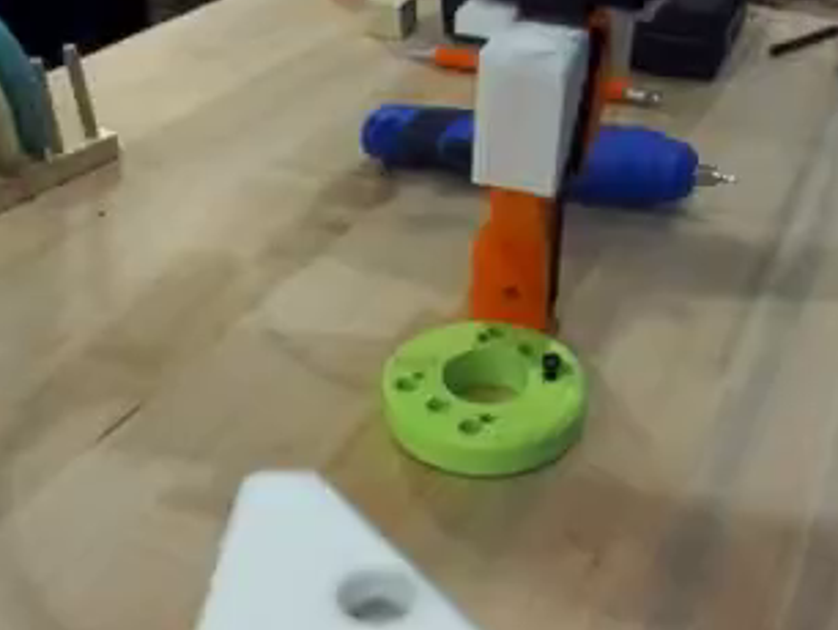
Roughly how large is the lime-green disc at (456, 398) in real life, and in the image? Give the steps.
Real span ≈ 8.4 cm
Opposite edges: (384, 398), (584, 398)
Apparent span = 584 - 384 = 200 px
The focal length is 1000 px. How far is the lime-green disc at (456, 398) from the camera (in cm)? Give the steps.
Depth = focal length · real span / apparent span = 1000 · 8.4 / 200 = 42.0 cm
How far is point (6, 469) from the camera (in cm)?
40.1
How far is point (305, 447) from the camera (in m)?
0.419
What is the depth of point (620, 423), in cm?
44.2
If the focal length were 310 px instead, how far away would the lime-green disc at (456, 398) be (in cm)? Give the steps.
Depth = focal length · real span / apparent span = 310 · 8.4 / 200 = 13.0 cm
